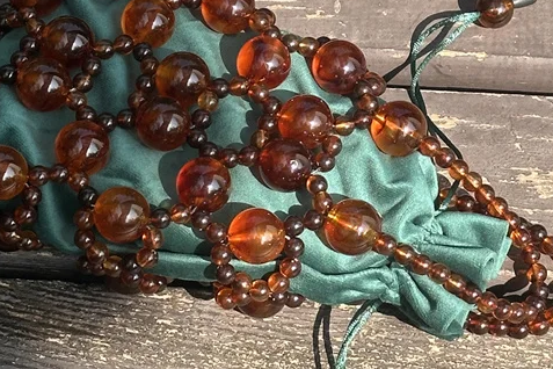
the large amber bead at (256, 236) depth: 53cm
the amber bead at (121, 214) depth: 53cm
point (538, 230) depth: 56cm
point (409, 146) depth: 56cm
point (33, 281) depth: 56cm
point (361, 168) depth: 57cm
